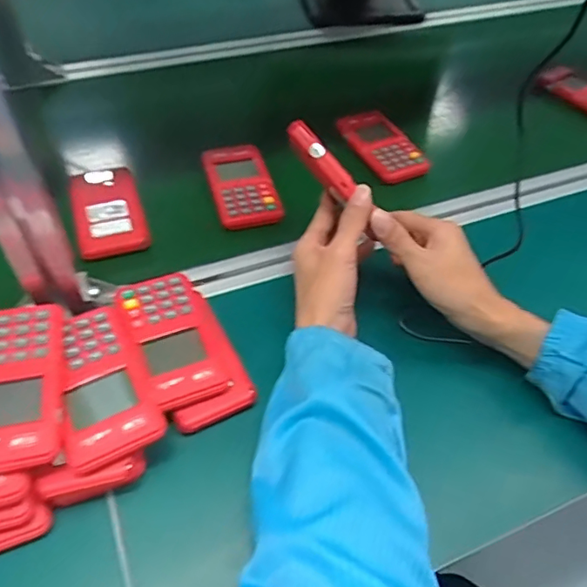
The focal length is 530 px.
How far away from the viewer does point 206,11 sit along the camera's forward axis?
1.032 metres

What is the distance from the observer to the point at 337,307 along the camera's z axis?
445mm

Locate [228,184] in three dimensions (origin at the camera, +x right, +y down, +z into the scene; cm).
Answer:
(-7.4, -12.5, 61.2)

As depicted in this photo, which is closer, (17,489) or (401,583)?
(401,583)

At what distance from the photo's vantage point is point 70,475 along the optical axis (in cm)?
37.2

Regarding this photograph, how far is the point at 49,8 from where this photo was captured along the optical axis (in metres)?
1.205

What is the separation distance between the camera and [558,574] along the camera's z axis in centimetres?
93.7

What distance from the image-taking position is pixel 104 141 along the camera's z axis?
4.004ft

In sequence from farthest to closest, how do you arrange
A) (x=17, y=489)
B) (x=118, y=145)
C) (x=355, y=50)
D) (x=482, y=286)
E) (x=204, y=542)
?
1. (x=118, y=145)
2. (x=355, y=50)
3. (x=482, y=286)
4. (x=204, y=542)
5. (x=17, y=489)

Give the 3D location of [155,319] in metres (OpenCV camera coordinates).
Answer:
(-0.120, 0.022, 0.463)

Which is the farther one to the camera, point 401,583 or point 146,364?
point 146,364

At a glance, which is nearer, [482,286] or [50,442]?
[50,442]

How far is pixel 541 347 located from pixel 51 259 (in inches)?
15.84

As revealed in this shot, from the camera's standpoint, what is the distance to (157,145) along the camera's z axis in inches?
48.19

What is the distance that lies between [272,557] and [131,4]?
1166mm

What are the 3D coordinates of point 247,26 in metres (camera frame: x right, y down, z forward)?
(-0.084, -0.489, 0.978)

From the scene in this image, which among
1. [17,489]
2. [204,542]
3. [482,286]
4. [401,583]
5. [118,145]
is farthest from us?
[118,145]

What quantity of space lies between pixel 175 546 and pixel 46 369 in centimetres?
16.2

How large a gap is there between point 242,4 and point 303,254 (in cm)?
68.2

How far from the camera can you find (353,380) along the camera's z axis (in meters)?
0.400

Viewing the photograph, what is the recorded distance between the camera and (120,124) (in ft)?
3.897

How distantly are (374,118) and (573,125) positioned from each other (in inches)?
10.97

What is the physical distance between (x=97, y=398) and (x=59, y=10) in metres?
1.044
